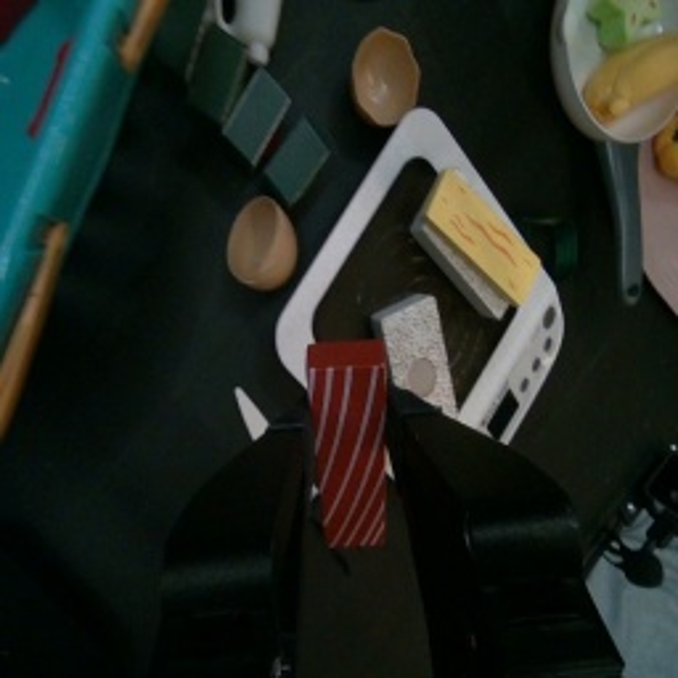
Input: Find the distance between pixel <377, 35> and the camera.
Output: 9.5 inches
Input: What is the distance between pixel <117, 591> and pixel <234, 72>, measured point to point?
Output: 10.1 inches
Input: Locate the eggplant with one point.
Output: can't see any eggplant
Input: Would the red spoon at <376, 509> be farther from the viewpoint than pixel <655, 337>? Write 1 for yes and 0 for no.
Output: no red spoon in view
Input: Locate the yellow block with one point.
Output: <480, 239>
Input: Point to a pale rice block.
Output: <417, 353>
